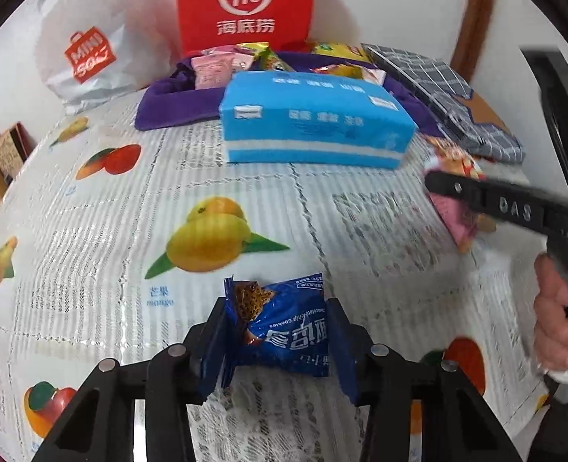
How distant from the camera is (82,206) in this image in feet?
0.533

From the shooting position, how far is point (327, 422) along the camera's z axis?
9.1cm

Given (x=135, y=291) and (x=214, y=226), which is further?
(x=214, y=226)

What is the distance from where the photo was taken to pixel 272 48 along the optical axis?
343 mm

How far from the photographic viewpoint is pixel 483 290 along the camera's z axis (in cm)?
13.6

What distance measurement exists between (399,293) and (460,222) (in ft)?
0.261

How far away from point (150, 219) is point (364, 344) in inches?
6.22

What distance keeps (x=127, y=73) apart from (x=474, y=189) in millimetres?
482

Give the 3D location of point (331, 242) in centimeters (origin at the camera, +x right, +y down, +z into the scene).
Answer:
(3.0, 0.7, 15.5)

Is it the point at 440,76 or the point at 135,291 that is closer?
the point at 135,291

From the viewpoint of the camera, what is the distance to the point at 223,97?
0.223 meters

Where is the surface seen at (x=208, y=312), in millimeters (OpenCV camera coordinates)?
(-40, 43, 120)

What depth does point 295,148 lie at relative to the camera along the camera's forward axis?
187 millimetres

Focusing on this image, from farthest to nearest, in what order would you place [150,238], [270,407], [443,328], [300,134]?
1. [300,134]
2. [150,238]
3. [443,328]
4. [270,407]

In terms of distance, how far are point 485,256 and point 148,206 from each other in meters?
0.277

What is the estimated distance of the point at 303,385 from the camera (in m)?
0.103

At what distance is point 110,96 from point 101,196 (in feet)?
0.977

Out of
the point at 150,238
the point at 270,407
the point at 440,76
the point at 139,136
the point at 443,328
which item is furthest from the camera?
the point at 440,76

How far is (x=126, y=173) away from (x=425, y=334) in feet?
0.877

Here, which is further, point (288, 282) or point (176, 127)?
point (176, 127)

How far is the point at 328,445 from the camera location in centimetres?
8.3

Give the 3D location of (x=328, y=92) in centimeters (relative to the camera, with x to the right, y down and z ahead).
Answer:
(3.6, -11.0, 16.9)

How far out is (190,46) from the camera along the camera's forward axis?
0.316 meters
